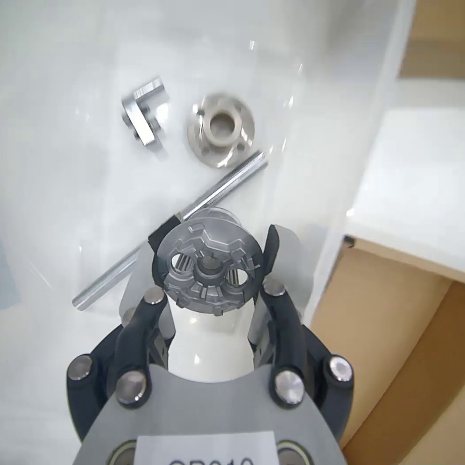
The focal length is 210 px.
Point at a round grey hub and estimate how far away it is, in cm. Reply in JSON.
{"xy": [209, 269], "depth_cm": 11.3}
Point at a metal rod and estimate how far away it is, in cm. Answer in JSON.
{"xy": [226, 180], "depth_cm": 19.5}
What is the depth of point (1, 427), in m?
0.270
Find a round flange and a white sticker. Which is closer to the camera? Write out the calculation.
Round flange: pixel (220, 130), depth: about 17.9 cm
White sticker: pixel (204, 449), depth: about 4.6 cm
Depths: 4.6 < 17.9
Answer: white sticker
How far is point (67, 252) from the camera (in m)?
0.205
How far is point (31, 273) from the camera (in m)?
0.208
